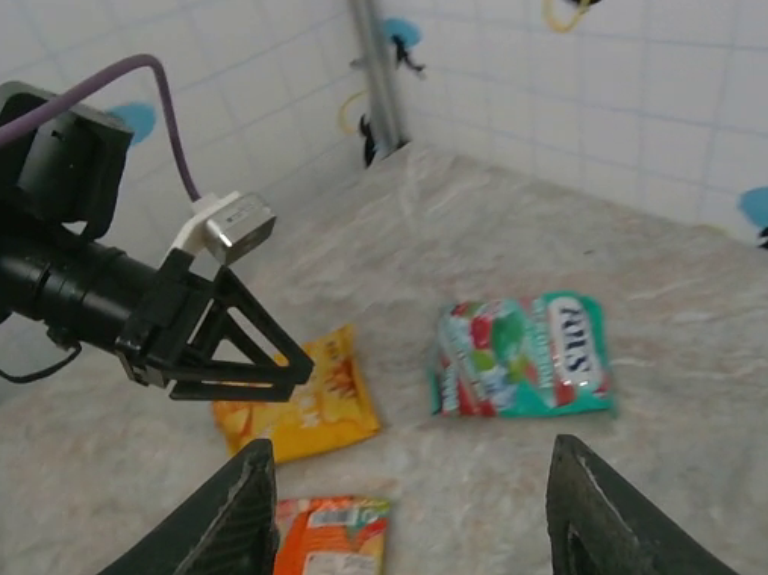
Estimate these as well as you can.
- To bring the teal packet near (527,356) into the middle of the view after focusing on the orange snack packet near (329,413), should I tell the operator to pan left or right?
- right
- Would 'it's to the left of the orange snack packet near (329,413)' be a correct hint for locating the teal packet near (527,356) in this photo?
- no
